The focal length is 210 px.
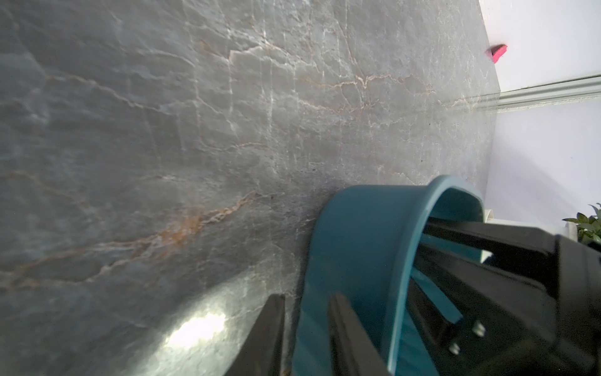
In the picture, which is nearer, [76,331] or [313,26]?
[76,331]

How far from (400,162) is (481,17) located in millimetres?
353

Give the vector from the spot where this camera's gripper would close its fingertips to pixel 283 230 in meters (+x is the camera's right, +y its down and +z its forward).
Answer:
(-0.011, -0.027, 0.025)

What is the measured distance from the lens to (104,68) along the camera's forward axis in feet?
0.222

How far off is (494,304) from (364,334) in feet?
0.167

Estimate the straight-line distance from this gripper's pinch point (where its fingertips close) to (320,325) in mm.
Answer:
22

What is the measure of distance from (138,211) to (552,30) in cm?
65.8

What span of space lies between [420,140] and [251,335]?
0.236 m

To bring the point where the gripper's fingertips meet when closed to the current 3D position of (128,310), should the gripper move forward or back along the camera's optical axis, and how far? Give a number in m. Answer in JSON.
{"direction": "back", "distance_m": 0.018}

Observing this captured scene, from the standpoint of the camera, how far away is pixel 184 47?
81mm

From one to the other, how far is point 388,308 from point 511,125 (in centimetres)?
72.3

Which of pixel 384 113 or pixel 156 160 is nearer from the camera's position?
pixel 156 160

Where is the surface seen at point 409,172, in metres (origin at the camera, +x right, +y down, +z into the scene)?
(0.113, -0.013, 0.222)

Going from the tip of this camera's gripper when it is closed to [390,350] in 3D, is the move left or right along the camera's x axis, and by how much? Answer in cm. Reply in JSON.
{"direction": "right", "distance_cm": 3.1}

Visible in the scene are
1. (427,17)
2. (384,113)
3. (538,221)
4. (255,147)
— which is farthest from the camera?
(538,221)

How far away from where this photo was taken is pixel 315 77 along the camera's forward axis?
0.125m

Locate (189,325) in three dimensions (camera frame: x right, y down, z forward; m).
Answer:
(-0.049, 0.057, 0.091)

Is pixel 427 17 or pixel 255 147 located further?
pixel 427 17

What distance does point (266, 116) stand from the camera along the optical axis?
10.7cm

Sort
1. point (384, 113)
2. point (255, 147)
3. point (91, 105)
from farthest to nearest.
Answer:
1. point (384, 113)
2. point (255, 147)
3. point (91, 105)

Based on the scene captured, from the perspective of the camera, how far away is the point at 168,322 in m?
0.086

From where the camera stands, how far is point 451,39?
267 mm

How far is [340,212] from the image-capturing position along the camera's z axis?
0.119 metres

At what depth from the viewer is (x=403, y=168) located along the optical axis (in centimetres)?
21.0

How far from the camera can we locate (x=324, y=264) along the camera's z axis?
115mm

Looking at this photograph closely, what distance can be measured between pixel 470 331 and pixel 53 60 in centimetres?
17.0

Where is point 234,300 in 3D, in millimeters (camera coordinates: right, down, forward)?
(-34, 53, 104)
